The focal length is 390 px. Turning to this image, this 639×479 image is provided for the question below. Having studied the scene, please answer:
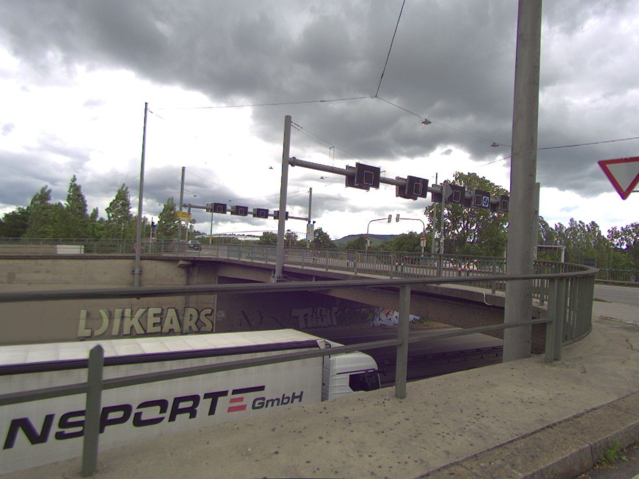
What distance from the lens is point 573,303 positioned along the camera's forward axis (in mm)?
5360

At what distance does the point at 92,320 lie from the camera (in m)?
29.0

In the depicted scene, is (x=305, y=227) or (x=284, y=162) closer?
(x=284, y=162)

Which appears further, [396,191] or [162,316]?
[162,316]

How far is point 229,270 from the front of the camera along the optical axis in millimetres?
31298

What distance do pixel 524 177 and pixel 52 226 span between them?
168 ft

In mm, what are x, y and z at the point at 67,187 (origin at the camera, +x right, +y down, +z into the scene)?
(-28376, -5581, 43091)

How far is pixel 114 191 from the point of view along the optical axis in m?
40.4

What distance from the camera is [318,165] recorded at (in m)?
22.3

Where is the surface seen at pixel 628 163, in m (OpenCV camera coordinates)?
(5.48, -1.30, 7.25)

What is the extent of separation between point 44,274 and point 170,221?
1612 cm

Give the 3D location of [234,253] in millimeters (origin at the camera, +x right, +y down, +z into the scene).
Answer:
(-5935, 952, 27169)

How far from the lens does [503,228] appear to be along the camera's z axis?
5.22m

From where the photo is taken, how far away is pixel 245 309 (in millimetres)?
35423

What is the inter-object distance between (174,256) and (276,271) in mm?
14922

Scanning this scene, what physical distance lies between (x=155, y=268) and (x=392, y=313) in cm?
2734

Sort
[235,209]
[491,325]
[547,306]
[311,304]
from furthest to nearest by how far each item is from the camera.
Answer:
1. [235,209]
2. [311,304]
3. [491,325]
4. [547,306]

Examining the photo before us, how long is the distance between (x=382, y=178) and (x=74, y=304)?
939 inches

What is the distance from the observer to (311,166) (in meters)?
22.1

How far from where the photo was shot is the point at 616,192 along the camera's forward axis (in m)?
7.34

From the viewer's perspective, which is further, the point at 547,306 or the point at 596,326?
the point at 596,326

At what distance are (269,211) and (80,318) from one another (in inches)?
1239

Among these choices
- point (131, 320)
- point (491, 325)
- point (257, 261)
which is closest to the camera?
point (491, 325)
